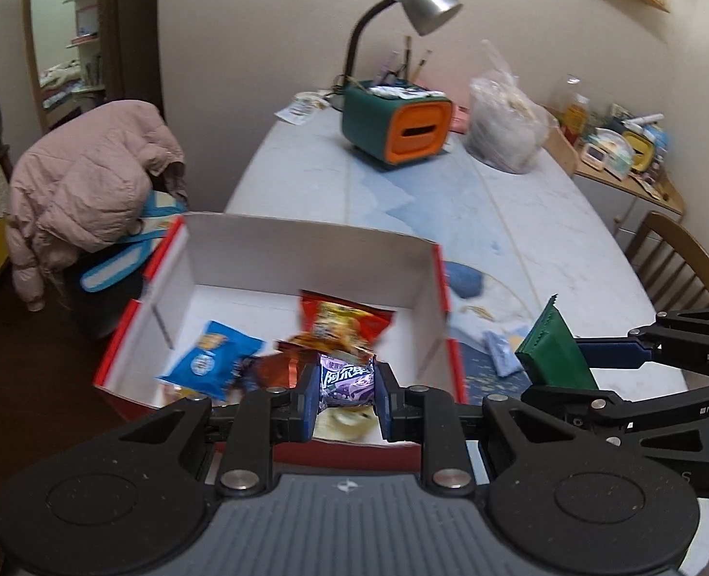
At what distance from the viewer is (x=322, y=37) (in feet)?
2.909

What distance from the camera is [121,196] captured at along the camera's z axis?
0.704 metres

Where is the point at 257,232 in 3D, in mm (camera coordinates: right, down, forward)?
(-102, -58, 369)

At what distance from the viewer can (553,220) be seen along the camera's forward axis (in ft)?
2.148

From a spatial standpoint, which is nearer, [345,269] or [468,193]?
[345,269]

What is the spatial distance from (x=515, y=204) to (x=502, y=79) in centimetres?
33.4

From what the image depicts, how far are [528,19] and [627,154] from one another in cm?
51.5

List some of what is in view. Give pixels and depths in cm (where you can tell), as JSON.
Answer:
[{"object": "dark green packet", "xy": [553, 350], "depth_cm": 17.2}, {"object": "pink jacket", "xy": [89, 190], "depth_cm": 67.2}, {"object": "wooden chair", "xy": [678, 264]}, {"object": "green-and-orange organiser", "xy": [395, 121], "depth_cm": 59.1}, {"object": "filled clear plastic bag", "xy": [504, 124]}, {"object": "small purple packet", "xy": [345, 382], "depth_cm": 14.1}]

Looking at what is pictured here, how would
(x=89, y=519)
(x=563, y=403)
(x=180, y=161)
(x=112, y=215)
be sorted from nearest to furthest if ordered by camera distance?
1. (x=89, y=519)
2. (x=563, y=403)
3. (x=112, y=215)
4. (x=180, y=161)

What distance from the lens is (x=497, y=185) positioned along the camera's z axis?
0.712 m

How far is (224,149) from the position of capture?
1162 mm

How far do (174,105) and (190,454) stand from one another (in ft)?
4.273

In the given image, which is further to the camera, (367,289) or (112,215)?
(112,215)

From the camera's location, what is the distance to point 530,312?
472 millimetres

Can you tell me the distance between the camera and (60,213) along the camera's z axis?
2.105 feet

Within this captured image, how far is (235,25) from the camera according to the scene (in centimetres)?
84.2

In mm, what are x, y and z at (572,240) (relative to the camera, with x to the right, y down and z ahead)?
(432, -94, 618)
